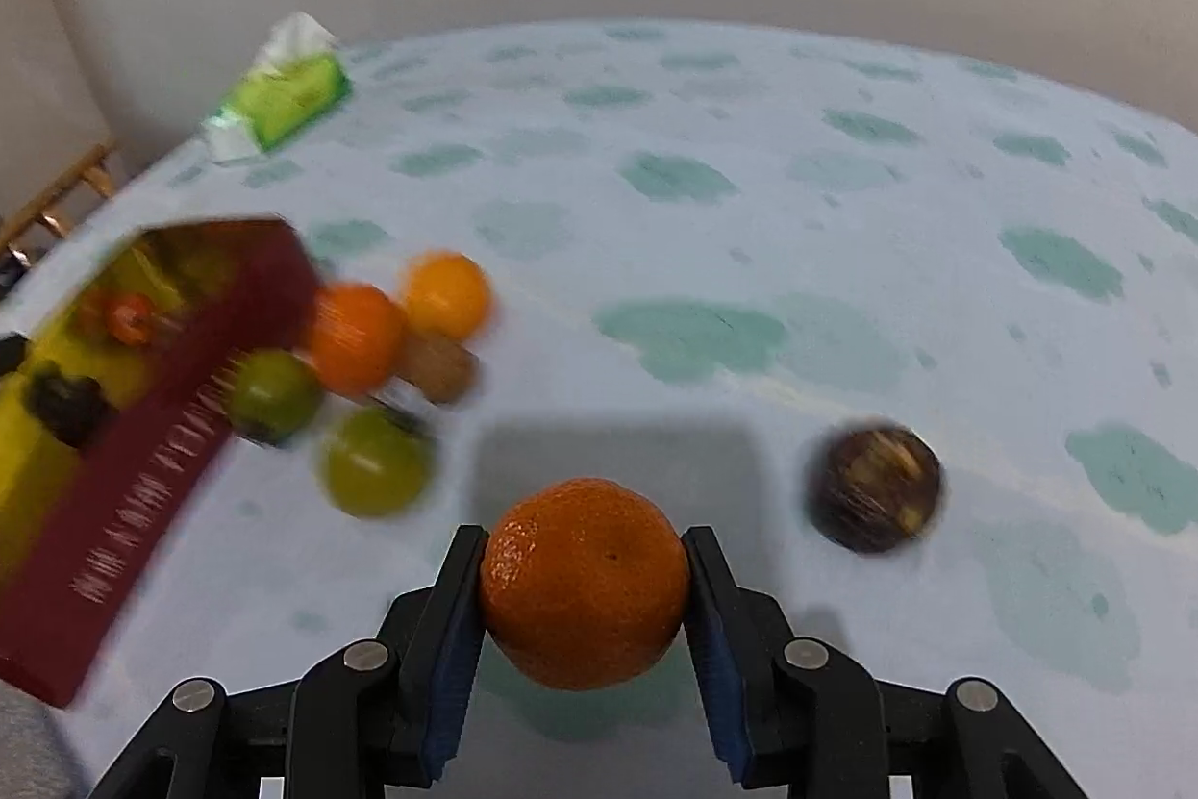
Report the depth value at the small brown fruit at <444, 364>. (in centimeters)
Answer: That's 19.6 cm.
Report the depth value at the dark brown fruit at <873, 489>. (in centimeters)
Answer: That's 13.6 cm.
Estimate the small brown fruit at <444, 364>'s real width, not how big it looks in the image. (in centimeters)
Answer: I'd say 2.8 cm.
